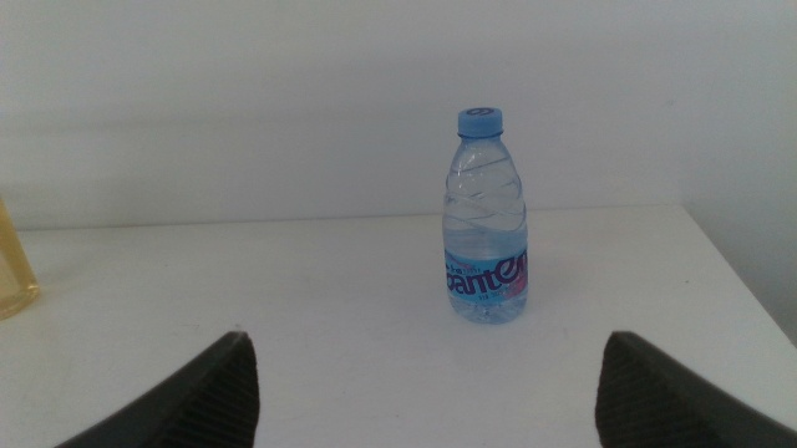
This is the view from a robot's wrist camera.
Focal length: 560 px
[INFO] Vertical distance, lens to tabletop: 10.1 inches
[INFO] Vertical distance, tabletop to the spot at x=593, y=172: 1.6 inches
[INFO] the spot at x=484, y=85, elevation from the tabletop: 5.6 inches
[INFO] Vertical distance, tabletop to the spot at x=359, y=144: 3.4 inches
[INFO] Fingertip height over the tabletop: 7.1 inches
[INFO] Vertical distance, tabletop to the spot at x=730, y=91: 4.8 inches
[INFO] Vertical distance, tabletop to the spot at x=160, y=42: 8.4 inches
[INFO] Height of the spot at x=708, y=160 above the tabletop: 2.0 inches
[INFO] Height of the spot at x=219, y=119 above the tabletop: 4.9 inches
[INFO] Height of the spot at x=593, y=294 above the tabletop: 0.0 inches
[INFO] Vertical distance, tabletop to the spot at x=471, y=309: 0.7 inches
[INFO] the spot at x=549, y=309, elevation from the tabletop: 0.0 inches
